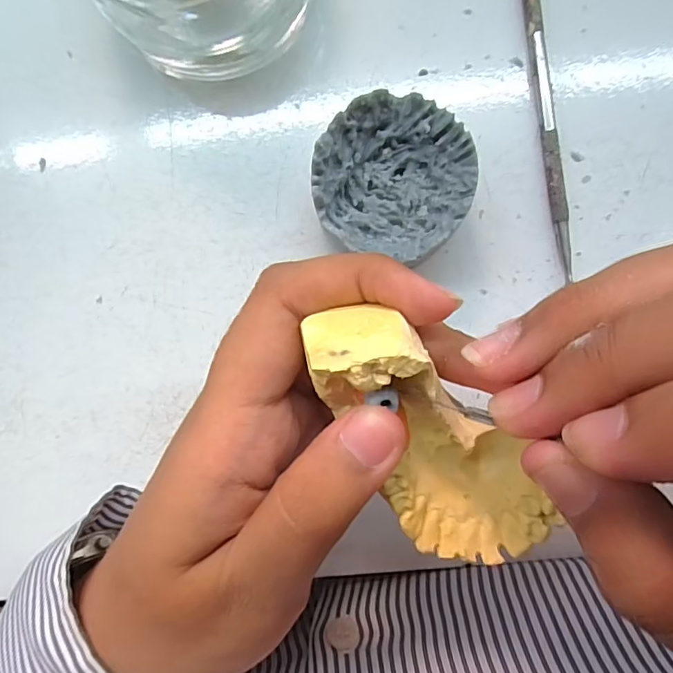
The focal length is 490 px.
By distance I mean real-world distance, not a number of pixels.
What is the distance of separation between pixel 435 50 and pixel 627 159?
0.249ft

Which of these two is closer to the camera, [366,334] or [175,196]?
[366,334]

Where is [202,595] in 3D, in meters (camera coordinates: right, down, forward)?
(-0.029, 0.057, 0.109)

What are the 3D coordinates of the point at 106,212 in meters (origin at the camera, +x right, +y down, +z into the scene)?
(-0.084, -0.045, 0.181)

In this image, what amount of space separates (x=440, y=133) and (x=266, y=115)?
0.063 metres

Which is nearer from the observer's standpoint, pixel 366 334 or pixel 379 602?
pixel 366 334

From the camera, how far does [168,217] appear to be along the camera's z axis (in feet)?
0.590

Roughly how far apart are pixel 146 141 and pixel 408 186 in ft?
0.314

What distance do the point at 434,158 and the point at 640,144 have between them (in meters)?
0.074

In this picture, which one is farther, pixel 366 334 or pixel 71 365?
pixel 71 365

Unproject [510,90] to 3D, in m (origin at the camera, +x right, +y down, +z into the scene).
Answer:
(0.060, -0.085, 0.170)

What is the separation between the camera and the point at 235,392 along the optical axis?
0.109m

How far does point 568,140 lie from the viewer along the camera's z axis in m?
0.169

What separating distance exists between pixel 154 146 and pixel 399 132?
0.088m

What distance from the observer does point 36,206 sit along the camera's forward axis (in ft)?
0.598

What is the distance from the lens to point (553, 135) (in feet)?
0.547

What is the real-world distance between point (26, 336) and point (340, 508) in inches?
5.92

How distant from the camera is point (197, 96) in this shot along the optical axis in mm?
176

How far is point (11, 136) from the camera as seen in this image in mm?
182

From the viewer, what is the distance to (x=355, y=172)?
16.5 centimetres

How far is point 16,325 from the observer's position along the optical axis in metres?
0.187
